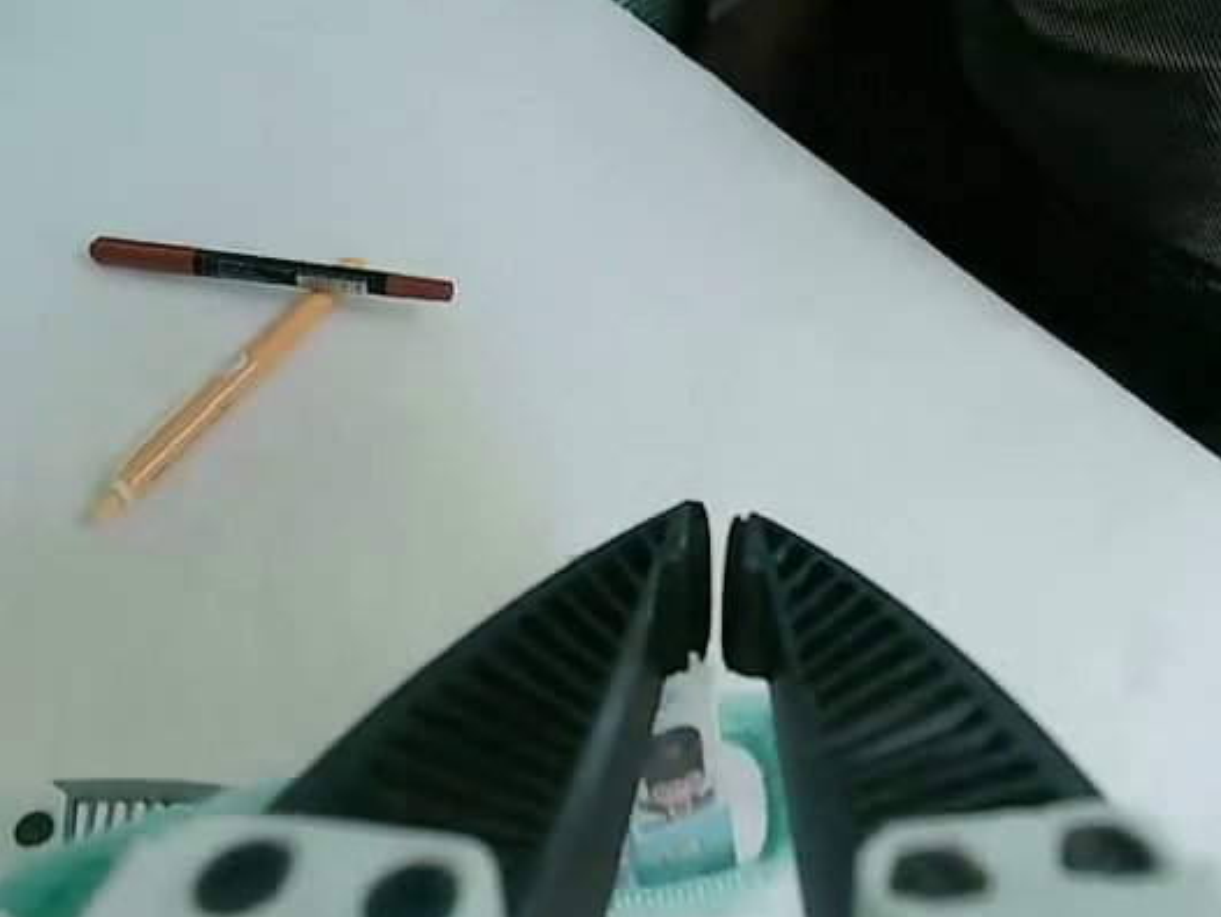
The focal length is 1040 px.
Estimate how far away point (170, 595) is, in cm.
35.5
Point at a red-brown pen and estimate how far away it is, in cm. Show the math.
Pixel: (272, 268)
Opposite edges: (91, 249), (452, 293)
Span in the image = sqrt((452 - 91)^2 + (293 - 249)^2) = 364 px
Actual span: about 13.3 cm
Depth = focal length * actual span / span in the image = 1040 * 13.3 / 364 = 38.0 cm
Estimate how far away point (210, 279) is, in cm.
41.3
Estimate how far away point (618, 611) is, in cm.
11.4
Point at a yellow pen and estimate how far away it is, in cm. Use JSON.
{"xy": [219, 395], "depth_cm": 38.4}
